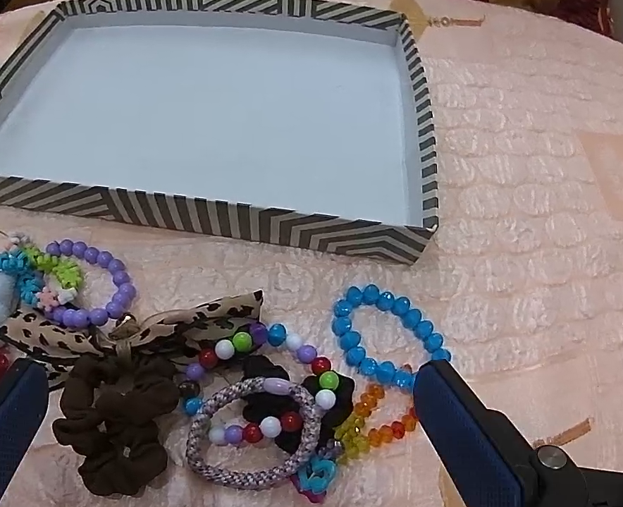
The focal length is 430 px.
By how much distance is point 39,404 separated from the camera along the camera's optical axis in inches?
3.54

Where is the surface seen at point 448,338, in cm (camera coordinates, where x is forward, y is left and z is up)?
(22.9, -7.7, -4.6)

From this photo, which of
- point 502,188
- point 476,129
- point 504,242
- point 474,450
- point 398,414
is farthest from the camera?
point 476,129

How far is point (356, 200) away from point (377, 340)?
87mm

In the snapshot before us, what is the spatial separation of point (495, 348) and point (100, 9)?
0.423m

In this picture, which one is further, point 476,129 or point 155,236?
point 476,129

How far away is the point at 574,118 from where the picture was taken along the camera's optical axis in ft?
1.134

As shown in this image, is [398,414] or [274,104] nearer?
[398,414]

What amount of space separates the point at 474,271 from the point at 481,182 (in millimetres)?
73

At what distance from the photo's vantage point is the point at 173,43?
33.3 cm

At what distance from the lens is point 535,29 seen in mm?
386

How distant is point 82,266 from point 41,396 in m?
0.152

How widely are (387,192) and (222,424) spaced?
0.548ft

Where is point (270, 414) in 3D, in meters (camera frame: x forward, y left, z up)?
(0.186, 0.016, -0.073)

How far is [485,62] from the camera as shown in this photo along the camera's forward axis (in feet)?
1.195

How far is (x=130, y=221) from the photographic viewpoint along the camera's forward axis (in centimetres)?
23.7

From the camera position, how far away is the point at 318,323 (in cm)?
22.6

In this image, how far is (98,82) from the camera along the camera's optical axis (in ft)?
0.994

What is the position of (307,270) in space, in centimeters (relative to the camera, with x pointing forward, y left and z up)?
(23.9, 0.2, -0.9)

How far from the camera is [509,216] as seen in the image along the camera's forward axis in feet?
0.906

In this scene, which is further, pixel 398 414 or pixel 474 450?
pixel 398 414

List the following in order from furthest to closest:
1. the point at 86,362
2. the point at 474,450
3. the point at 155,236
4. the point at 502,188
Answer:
the point at 502,188
the point at 155,236
the point at 86,362
the point at 474,450

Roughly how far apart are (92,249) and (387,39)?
29.6 centimetres
